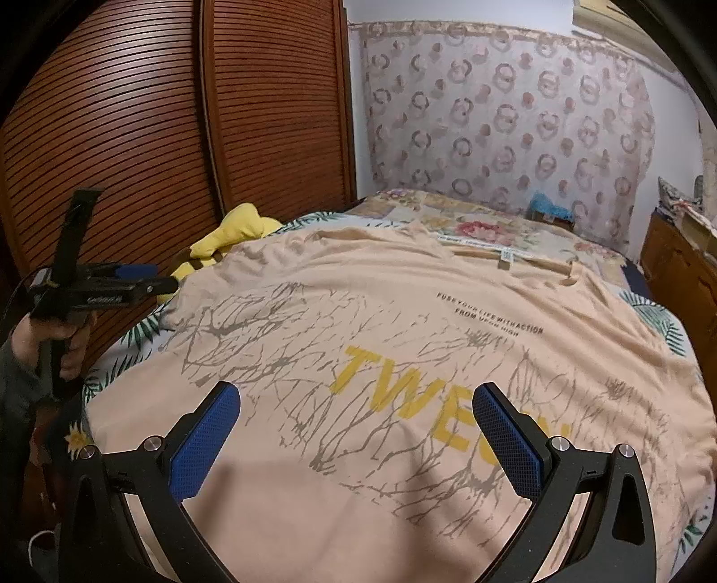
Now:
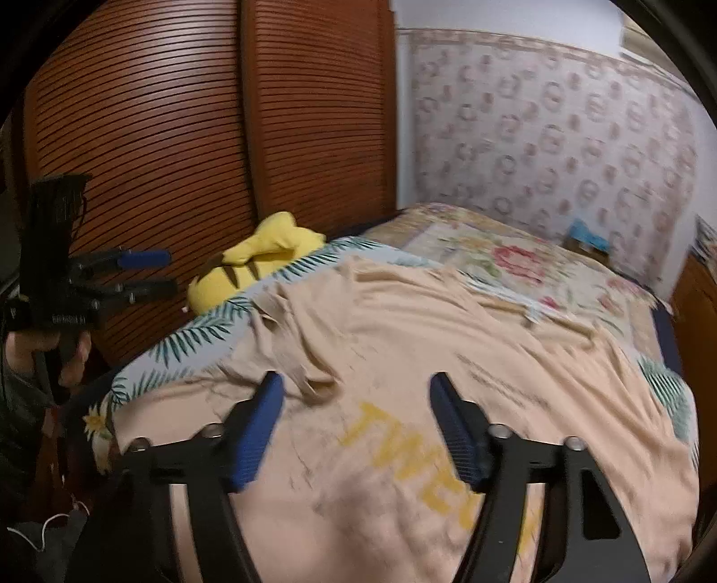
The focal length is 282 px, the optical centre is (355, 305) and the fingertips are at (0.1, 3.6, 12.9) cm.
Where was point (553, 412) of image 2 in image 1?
[548, 337]
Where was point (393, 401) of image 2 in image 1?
[382, 342]
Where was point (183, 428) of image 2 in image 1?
[158, 405]
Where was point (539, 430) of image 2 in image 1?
[539, 355]
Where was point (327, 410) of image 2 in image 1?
[312, 359]
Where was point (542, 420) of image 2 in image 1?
[539, 346]
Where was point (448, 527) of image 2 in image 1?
[470, 463]
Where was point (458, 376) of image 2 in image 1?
[443, 313]
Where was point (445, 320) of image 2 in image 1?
[421, 268]
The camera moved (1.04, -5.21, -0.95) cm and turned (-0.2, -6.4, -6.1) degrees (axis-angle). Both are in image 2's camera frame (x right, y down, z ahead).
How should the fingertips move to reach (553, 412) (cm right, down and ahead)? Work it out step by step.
In image 1: (548, 337)
Lens distortion: too large to triangulate
Estimated depth ≈ 20.5 cm
Right of the camera ≈ 18.9 cm
Down from the camera ≈ 10.1 cm
From the fingertips = (right, down, depth) - fingertips = (18.9, 10.1, 20.5) - (0.1, 3.6, 12.9) = (18.8, 6.5, 7.6) cm
Between the fingers? no
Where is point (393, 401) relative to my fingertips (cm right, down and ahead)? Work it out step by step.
In image 1: (382, 342)
Lens distortion: too large to triangulate
Estimated depth ≈ 24.0 cm
Right of the camera ≈ 3.4 cm
Down from the camera ≈ 8.5 cm
From the fingertips = (right, down, depth) - fingertips = (3.4, 8.5, 24.0) - (0.1, 3.6, 12.9) = (3.3, 4.9, 11.1) cm
Between the fingers? no
